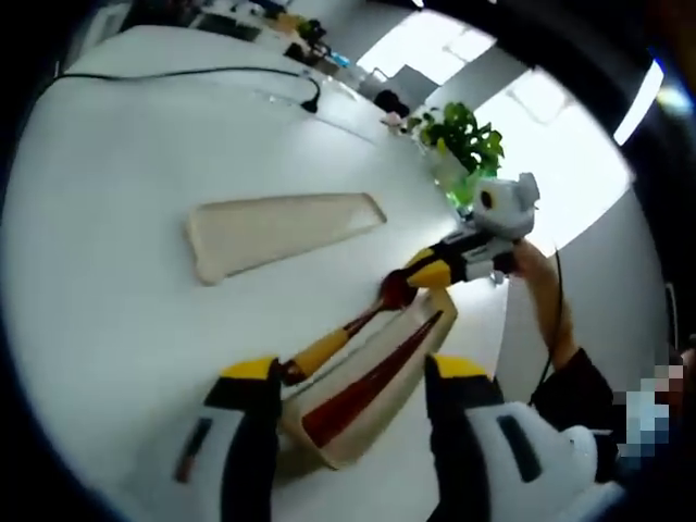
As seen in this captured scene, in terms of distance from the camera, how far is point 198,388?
8.1cm

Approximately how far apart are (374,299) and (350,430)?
0.390 ft

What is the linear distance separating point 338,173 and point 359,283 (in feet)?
0.551

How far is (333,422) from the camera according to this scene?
109 mm

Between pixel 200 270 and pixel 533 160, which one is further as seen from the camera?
pixel 533 160

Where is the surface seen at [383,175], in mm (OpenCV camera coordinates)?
(54, -158, 416)

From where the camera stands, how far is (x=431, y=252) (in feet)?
0.839

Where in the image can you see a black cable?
[218,71]

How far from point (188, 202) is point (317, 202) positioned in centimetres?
12.9

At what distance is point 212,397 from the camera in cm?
6.0

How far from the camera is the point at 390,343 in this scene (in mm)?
190

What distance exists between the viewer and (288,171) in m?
0.226

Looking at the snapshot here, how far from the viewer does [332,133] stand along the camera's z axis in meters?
0.373

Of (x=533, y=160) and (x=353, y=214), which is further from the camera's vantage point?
(x=533, y=160)

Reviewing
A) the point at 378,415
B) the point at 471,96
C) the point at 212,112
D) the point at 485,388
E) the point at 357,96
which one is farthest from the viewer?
the point at 471,96

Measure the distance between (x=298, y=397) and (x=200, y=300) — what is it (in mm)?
80

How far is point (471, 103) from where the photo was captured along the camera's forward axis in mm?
1956

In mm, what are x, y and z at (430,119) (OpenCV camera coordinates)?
(300, -556, 755)
